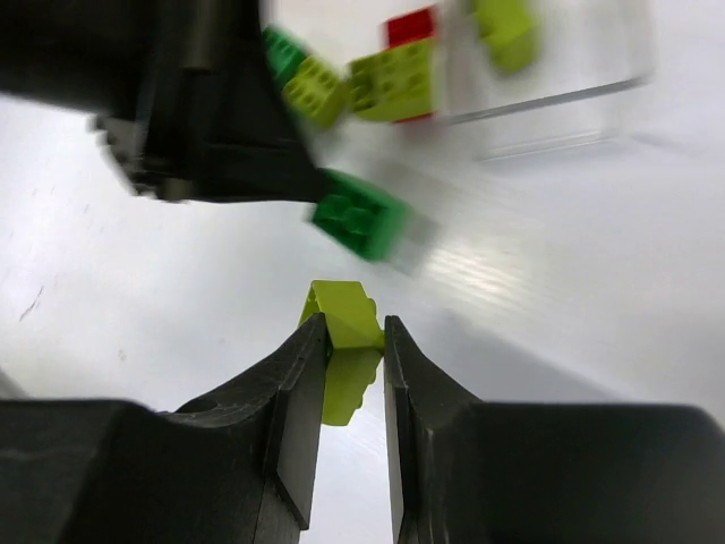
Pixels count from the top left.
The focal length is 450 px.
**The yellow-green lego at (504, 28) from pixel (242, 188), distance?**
5.8 in

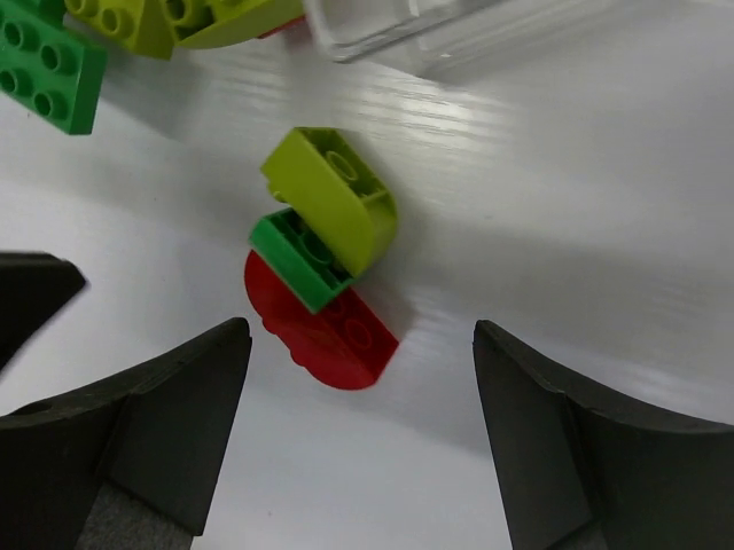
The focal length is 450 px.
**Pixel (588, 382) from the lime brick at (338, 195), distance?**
3.4 in

